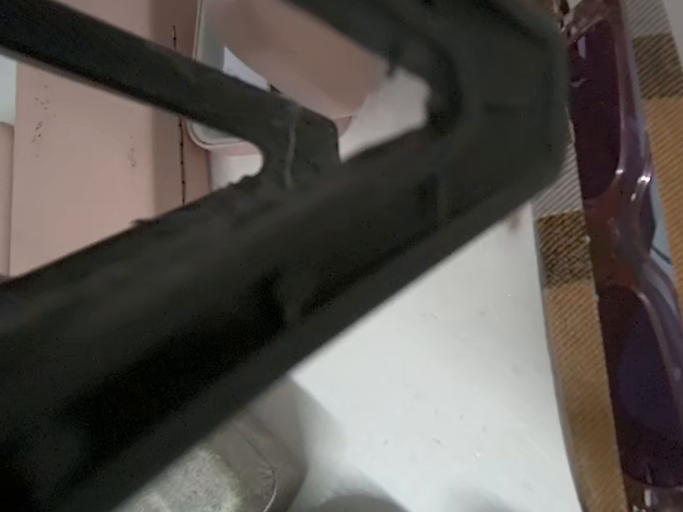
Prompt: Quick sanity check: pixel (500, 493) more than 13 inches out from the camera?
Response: Nope.

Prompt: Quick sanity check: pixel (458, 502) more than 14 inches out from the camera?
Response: Nope.

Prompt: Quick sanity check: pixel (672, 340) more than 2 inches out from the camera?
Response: Yep.

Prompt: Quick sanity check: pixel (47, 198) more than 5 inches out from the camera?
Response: Yep.

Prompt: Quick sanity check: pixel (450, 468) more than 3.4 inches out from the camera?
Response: Yep.

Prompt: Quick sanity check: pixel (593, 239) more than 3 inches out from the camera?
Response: Yep.

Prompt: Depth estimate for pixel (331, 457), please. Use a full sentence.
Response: From the viewpoint of this photo, pixel (331, 457) is 8.0 inches away.

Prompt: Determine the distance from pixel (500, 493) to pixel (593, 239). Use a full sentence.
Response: Pixel (500, 493) and pixel (593, 239) sit about 3.9 inches from each other.

